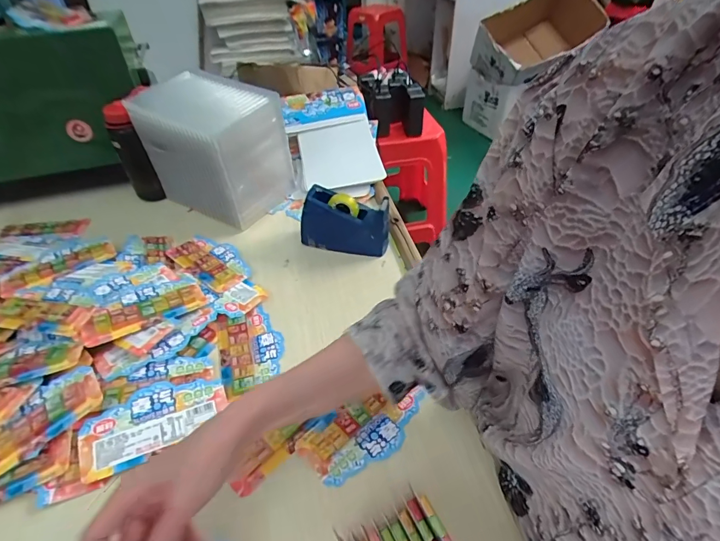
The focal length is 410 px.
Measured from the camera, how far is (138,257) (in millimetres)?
627

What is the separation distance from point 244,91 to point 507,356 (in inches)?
22.91

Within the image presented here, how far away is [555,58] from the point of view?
6.195 ft

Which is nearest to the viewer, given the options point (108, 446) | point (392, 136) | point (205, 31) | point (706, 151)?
point (706, 151)

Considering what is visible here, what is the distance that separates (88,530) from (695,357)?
0.37 m

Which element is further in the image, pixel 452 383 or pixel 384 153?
pixel 384 153

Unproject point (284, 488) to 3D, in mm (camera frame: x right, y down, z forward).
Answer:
(-75, 214, 400)

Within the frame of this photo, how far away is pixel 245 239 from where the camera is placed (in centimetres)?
67.4

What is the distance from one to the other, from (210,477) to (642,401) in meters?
0.29

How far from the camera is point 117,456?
412mm

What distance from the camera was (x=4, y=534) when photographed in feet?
1.24

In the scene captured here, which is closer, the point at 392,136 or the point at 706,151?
the point at 706,151

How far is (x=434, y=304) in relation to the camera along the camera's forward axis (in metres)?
0.36

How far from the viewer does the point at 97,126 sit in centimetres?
101.5

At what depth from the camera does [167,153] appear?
0.66 metres

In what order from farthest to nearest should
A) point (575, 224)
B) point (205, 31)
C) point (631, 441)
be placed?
point (205, 31)
point (575, 224)
point (631, 441)

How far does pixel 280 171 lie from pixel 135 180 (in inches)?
10.78

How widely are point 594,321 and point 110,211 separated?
2.660 feet

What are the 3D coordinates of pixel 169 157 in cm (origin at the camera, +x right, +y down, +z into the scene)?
(-31.3, -18.5, 66.9)

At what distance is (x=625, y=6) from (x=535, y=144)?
271.2cm

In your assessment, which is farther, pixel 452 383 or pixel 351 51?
pixel 351 51

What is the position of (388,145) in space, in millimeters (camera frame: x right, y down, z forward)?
(87, -378, 1237)

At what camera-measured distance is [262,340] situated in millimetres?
529
